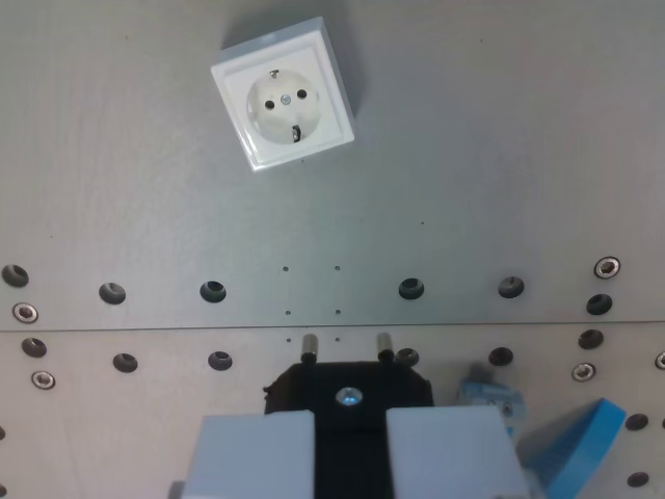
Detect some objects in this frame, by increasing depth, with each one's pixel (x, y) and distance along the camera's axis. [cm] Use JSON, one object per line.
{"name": "white power socket", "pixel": [283, 92], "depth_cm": 34.0}
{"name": "blue plastic part", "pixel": [508, 401], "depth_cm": 45.8}
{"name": "blue plastic part", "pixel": [563, 469], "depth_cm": 48.8}

